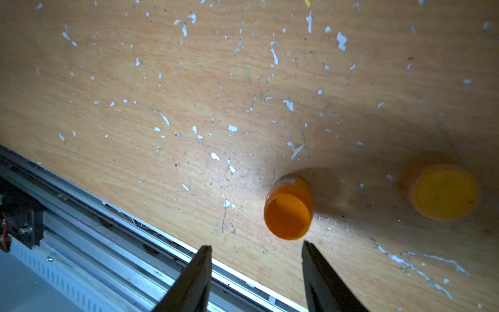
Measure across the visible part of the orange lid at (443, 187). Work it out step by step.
True size: about 3.1 cm
Edge pixels: (443, 164), (443, 219)
Apparent size = 219 - 164 = 55 px
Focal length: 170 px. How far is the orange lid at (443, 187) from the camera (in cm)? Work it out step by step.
Depth = focal length * true size / apparent size = 170 * 3.1 / 55 = 9.6 cm
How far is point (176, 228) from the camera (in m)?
0.18
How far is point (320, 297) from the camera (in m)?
0.07
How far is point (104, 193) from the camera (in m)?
0.21
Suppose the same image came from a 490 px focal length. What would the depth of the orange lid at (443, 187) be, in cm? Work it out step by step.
Depth = focal length * true size / apparent size = 490 * 3.1 / 55 = 27.6 cm
